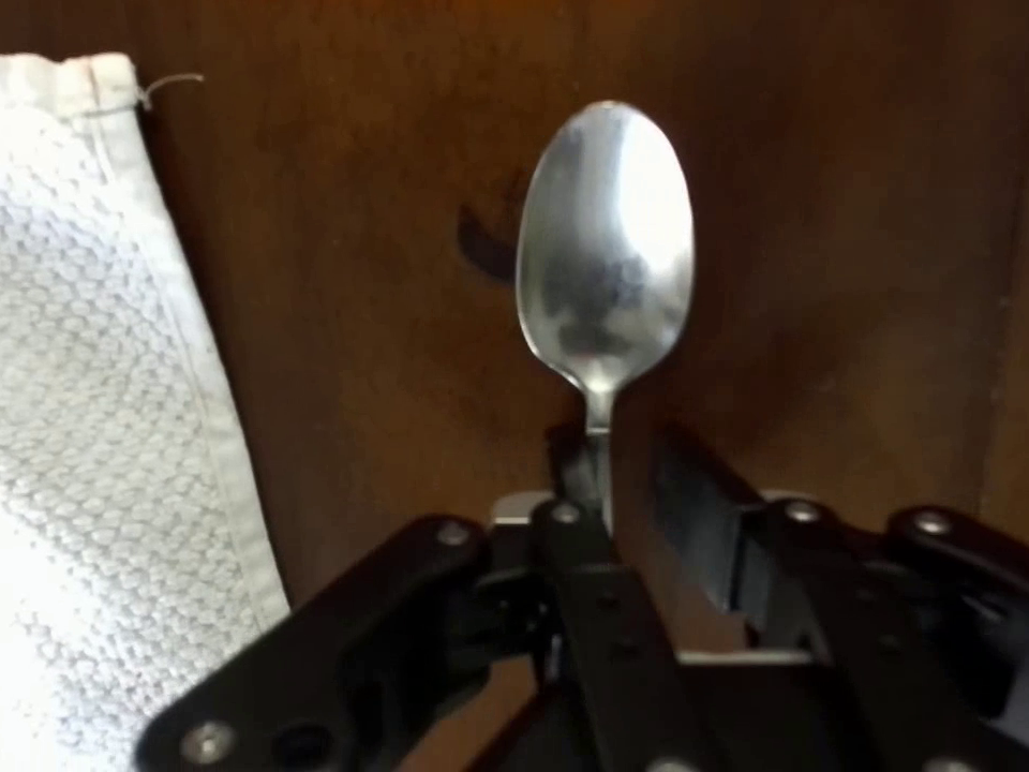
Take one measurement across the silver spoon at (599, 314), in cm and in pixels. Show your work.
True size: about 3.2 cm
Endpoints: (518, 306), (683, 323)
Size in pixels = sqrt((683 - 518)^2 + (323 - 306)^2) = 166 px
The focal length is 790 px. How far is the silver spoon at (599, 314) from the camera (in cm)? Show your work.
Distance from the camera = focal length * true size / size in pixels = 790 * 3.2 / 166 = 15.2 cm
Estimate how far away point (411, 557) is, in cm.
11.4
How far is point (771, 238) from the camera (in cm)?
15.5
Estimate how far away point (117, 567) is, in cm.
18.7
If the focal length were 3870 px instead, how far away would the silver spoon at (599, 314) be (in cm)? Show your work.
Distance from the camera = focal length * true size / size in pixels = 3870 * 3.2 / 166 = 74.6 cm
